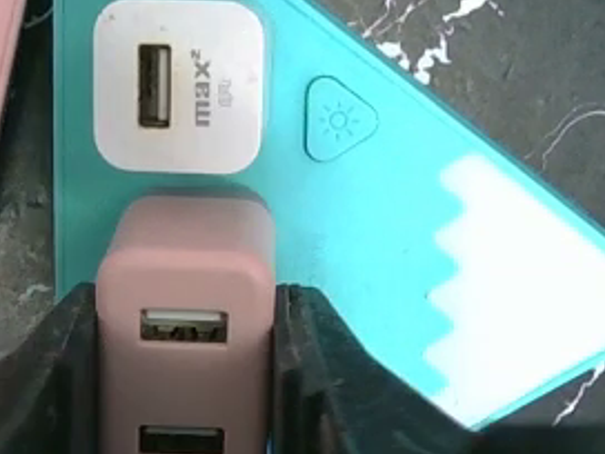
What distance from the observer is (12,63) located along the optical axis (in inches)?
6.32

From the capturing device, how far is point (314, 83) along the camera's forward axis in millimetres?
161

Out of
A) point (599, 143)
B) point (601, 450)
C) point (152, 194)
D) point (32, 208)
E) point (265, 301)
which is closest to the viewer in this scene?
point (601, 450)

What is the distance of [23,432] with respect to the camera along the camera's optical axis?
3.46 inches

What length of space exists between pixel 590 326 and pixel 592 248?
1.6 cm

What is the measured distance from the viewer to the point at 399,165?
16.6cm

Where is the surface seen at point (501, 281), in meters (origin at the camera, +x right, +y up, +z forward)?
(0.038, -0.010, 0.174)

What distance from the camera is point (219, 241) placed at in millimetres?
129

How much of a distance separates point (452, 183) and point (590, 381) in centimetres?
9.7

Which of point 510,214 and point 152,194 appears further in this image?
point 510,214

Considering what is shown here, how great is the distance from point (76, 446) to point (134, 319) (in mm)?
19

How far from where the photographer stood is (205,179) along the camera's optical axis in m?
0.166

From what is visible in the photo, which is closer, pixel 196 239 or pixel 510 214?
pixel 196 239

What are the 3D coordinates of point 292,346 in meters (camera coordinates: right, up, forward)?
(-0.001, -0.015, 0.113)

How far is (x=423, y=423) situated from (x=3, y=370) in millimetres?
48

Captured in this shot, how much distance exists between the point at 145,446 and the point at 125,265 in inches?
1.14

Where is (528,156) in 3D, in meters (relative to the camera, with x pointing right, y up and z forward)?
(0.055, 0.017, 0.217)

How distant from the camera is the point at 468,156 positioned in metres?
0.168

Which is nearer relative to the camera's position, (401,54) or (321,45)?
(321,45)

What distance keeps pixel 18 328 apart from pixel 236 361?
0.094 metres

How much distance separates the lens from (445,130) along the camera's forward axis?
0.166 m

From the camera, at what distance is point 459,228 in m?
0.170

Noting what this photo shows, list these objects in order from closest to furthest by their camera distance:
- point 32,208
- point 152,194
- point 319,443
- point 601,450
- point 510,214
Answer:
1. point 601,450
2. point 319,443
3. point 152,194
4. point 510,214
5. point 32,208
